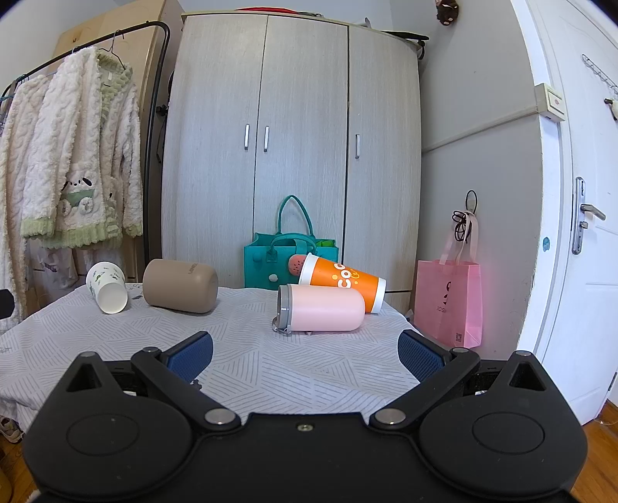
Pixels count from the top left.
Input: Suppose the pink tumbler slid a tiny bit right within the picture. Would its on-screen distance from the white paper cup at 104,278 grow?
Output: yes
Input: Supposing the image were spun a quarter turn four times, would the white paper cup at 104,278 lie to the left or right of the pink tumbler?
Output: left
